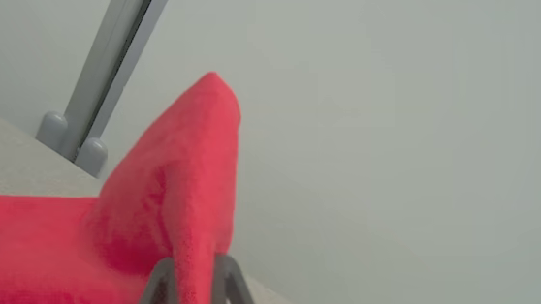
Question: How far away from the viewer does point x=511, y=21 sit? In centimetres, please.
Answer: Close to 60.3 centimetres.

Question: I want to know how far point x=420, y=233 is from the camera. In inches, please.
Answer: About 27.1 inches from the camera.

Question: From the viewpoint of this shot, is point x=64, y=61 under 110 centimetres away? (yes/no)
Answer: yes

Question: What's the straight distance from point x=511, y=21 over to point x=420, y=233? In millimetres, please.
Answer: It comes to 274 millimetres.

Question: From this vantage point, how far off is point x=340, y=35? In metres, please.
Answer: About 0.621 metres.

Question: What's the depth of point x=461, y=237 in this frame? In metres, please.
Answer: Roughly 0.685 metres from the viewpoint.

